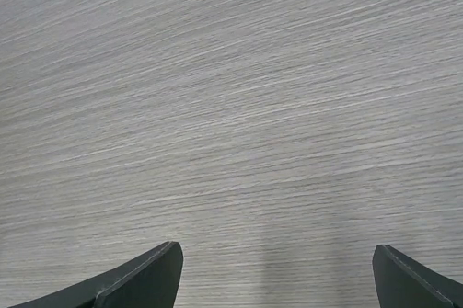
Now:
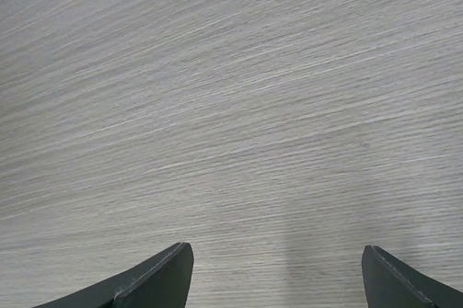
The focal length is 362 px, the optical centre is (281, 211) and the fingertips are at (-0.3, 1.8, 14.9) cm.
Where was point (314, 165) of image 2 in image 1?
[322, 209]
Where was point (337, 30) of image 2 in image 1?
[350, 66]
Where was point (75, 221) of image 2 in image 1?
[54, 252]
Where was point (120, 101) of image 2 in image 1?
[111, 125]
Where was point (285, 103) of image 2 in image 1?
[292, 139]
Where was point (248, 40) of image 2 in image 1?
[253, 70]
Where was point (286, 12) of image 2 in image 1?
[296, 43]
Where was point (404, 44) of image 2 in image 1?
[422, 85]
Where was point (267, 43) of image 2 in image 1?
[274, 74]
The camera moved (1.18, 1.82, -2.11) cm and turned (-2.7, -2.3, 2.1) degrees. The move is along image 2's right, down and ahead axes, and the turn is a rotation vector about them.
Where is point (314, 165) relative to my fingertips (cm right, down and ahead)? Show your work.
Same point in image 1: (322, 209)
Lens distortion: small
Corrected for the turn = (322, 209) rotated by (2.7, 2.3, -2.1) degrees = (336, 190)
Parallax in y = 190 - 165 = 25 px
Pixels from centre = 190 - 211 = -21 px
Depth = (focal length * move down - pixels from centre * move ahead) / parallax = (362 * 1.82 - (-21) * (-2.11)) / 25 = (658.84 - 44.31) / 25 = 614.53 / 25 = 24.6 cm
Right of the camera = (x - centre x) * depth / focal length = (314 - 281) * 24.6 / 362 = 2.2 cm
Down from the camera = (y - centre y) * depth / focal length = (165 - 211) * 24.6 / 362 = -3.1 cm
Offset = (right, down, depth) - fingertips = (2.2, -3.1, 24.6) - (-0.3, 1.8, 14.9) = (2.5, -4.9, 9.7) cm
Would the fingertips close on that exact spot? no
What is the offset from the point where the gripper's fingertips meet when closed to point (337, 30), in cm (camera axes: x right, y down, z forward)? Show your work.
Same point in image 1: (350, 66)
Lens distortion: small
Corrected for the turn = (350, 66) rotated by (2.7, 2.3, -2.1) degrees = (361, 42)
Parallax in x = 361 - 337 = 24 px
Pixels from centre = 361 - 281 = 80 px
Depth = (focal length * move right - pixels from centre * move ahead) / parallax = (362 * 1.18 - 80 * (-2.11)) / 24 = (427.16 - (-168.8)) / 24 = 595.96 / 24 = 24.8 cm
Right of the camera = (x - centre x) * depth / focal length = (337 - 281) * 24.8 / 362 = 3.8 cm
Down from the camera = (y - centre y) * depth / focal length = (30 - 211) * 24.8 / 362 = -12.4 cm
Offset = (right, down, depth) - fingertips = (3.8, -12.4, 24.8) - (-0.3, 1.8, 14.9) = (4.1, -14.2, 9.9) cm
Would the fingertips close on that exact spot? no
